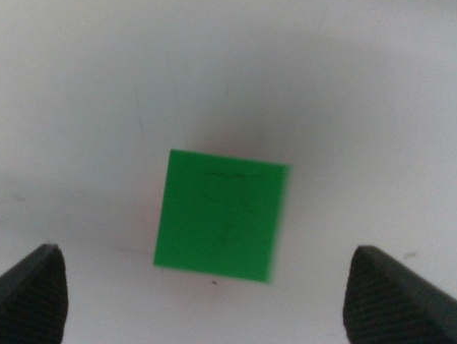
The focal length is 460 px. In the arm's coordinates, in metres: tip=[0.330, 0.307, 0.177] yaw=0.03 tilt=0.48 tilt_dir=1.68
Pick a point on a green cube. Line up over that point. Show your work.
Green cube: pixel (220, 214)
Going straight down, the gripper lands at: (203, 258)
Error right in the image ≈ 0.008 m
Error up in the image ≈ 0.019 m
Image right, in the arm's axes = (cos(yaw), sin(yaw)) = (cos(0.03), sin(0.03)) = (1.000, 0.030)
Image up, in the arm's axes = (-sin(yaw), cos(yaw)) = (-0.030, 1.000)
Move = error right * image right + error up * image up = 0.008 * (1.000, 0.030) + 0.019 * (-0.030, 1.000) = (0.007, 0.019) m
Target = tip + move = (0.330, 0.307) + (0.007, 0.019) = (0.337, 0.326) m
Distance to move = sqrt(0.007^2 + 0.019^2) = 0.02025 m
Lined up already (within 0.02 m)? 0.02025 >= 0.02, so no
